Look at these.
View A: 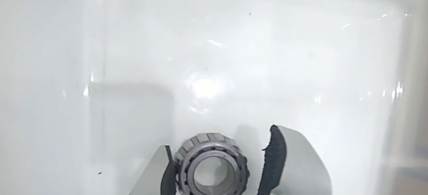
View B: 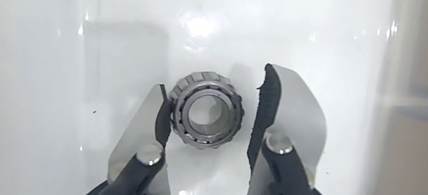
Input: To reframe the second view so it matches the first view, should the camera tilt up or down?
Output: Up.
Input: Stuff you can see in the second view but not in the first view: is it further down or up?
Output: Down.
